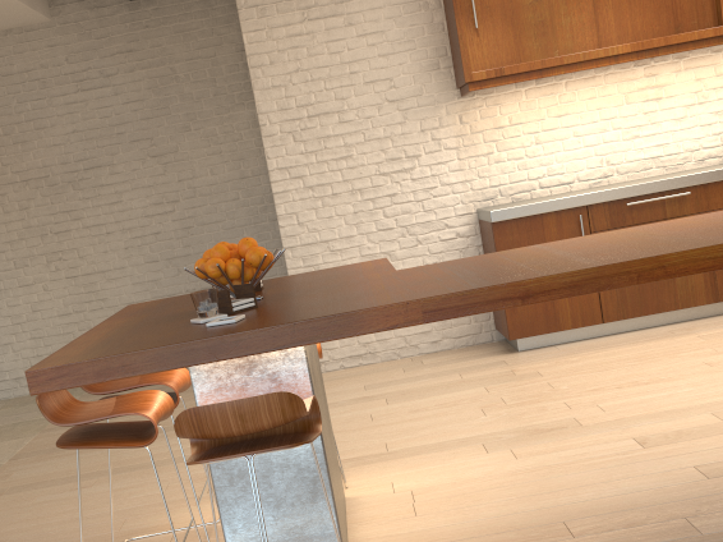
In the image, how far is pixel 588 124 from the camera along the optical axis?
757cm

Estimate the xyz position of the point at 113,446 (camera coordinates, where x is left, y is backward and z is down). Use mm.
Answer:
(797, -3521, 563)

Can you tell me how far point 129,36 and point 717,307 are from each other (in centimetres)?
491

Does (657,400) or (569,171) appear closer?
(657,400)

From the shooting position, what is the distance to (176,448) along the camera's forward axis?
19.9 ft

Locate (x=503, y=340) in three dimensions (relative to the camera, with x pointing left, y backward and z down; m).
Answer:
(-0.98, -7.66, 0.48)

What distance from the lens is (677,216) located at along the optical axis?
277 inches

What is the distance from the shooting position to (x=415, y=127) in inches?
297

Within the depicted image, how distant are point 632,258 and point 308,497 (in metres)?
1.24

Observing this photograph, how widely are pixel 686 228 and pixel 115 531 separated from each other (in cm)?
262

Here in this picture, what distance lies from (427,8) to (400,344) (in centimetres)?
221

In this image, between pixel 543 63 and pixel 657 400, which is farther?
pixel 543 63

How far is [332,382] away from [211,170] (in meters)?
2.59

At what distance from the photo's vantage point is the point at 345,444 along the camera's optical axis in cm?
547

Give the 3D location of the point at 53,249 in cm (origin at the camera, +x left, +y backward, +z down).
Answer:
(250, -906, -16)

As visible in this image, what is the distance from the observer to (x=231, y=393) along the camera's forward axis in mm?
3459

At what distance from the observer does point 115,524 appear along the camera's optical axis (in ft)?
15.5

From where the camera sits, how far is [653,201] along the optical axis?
702 cm

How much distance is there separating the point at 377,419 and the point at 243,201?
3.62 metres

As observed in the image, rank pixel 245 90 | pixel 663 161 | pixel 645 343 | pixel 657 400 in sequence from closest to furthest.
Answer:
pixel 657 400 → pixel 645 343 → pixel 663 161 → pixel 245 90

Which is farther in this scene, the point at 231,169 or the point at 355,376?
the point at 231,169

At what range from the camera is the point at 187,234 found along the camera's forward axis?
29.8 ft

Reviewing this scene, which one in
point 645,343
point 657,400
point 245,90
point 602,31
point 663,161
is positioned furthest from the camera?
point 245,90
